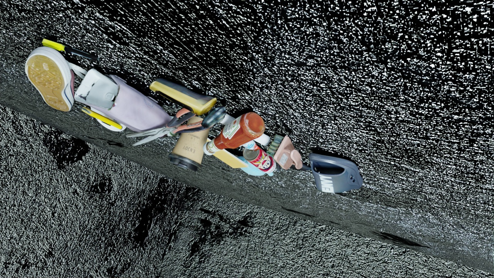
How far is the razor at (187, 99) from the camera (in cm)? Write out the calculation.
Edge pixels: (166, 125), (216, 101)
Real size across the view ≈ 11.5 cm
Size in pixels = sqrt((216 - 166)^2 + (125 - 101)^2) = 55 px
Focal length ≈ 350 px
Depth = focal length * real size / size in pixels = 350 * 11.5 / 55 = 73.2 cm
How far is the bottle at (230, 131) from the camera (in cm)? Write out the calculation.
Edge pixels: (203, 150), (263, 120)
Real size across the view ≈ 15.5 cm
Size in pixels = sqrt((263 - 203)^2 + (150 - 120)^2) = 67 px
Depth = focal length * real size / size in pixels = 350 * 15.5 / 67 = 81.0 cm
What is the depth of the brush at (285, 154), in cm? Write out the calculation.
Edge pixels: (274, 136), (302, 167)
Real size across the view ≈ 10.4 cm
Size in pixels = sqrt((302 - 274)^2 + (167 - 136)^2) = 42 px
Depth = focal length * real size / size in pixels = 350 * 10.4 / 42 = 86.7 cm
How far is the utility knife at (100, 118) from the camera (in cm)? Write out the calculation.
Edge pixels: (81, 109), (122, 130)
Real size across the view ≈ 11.6 cm
Size in pixels = sqrt((122 - 81)^2 + (130 - 109)^2) = 46 px
Depth = focal length * real size / size in pixels = 350 * 11.6 / 46 = 88.3 cm
